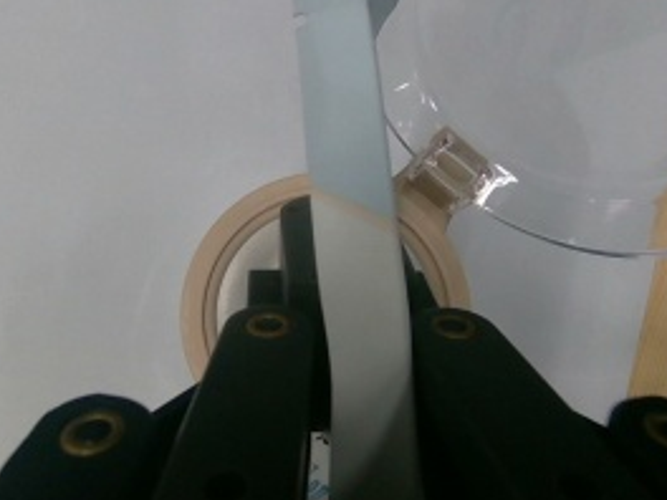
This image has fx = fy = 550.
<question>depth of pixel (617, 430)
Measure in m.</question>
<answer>0.065 m</answer>
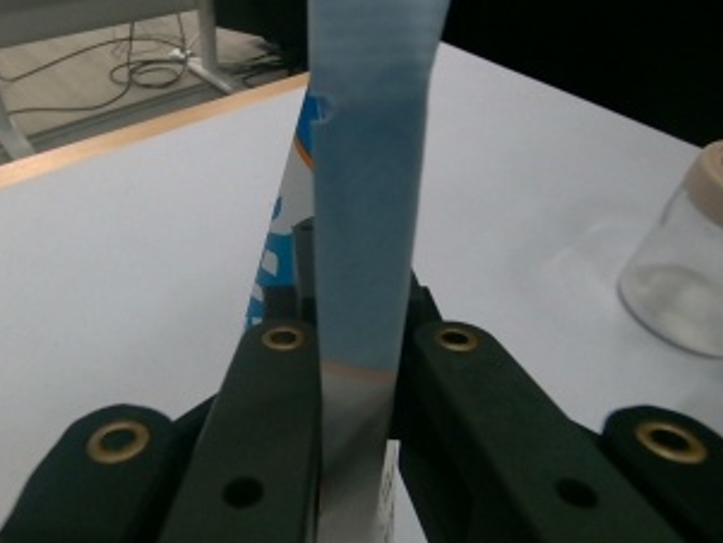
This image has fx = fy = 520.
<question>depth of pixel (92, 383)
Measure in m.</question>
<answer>0.240 m</answer>
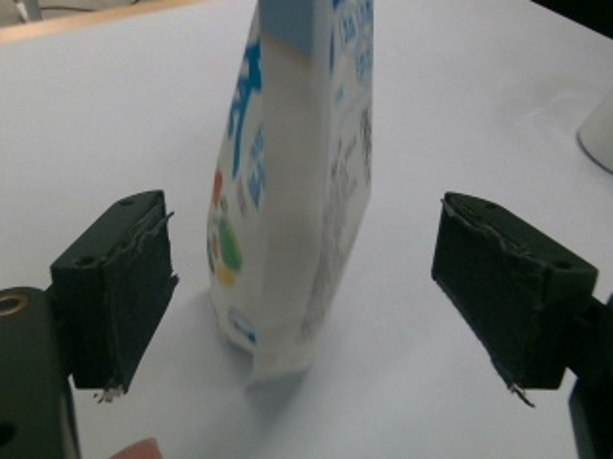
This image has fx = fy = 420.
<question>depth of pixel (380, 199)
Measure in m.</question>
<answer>0.270 m</answer>
